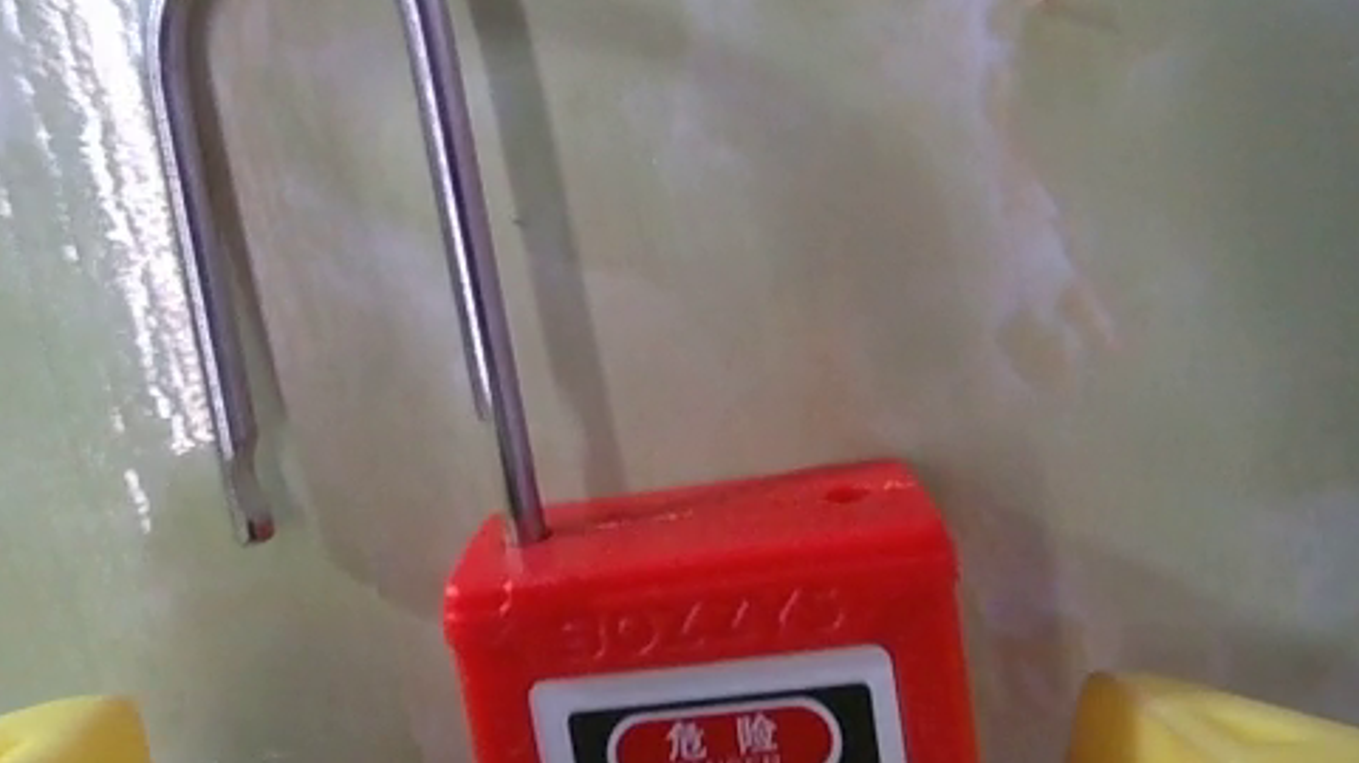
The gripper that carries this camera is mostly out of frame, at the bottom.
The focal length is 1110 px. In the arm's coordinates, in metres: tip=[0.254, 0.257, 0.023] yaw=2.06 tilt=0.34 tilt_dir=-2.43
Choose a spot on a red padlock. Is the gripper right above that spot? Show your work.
Red padlock: at (721, 761)
Spot straight below the gripper: (607, 738)
Gap right in the picture ≈ 0.010 m
Gap up in the picture ≈ 0.004 m
Picture right, in the arm's axes = (cos(yaw), sin(yaw)) = (cos(2.06), sin(2.06)) = (-0.470, 0.883)
Picture up, in the arm's axes = (-sin(yaw), cos(yaw)) = (-0.883, -0.470)
Move = gap right × picture right + gap up × picture up = 0.010 × (-0.470, 0.883) + 0.004 × (-0.883, -0.470) = (-0.008, 0.007) m
New position = tip + move = (0.254, 0.257) + (-0.008, 0.007) = (0.246, 0.264) m
Distance to move = √((-0.008)² + 0.007²) = 0.011 m
Lined up (within 0.02 m)? 0.011 < 0.02, so yes
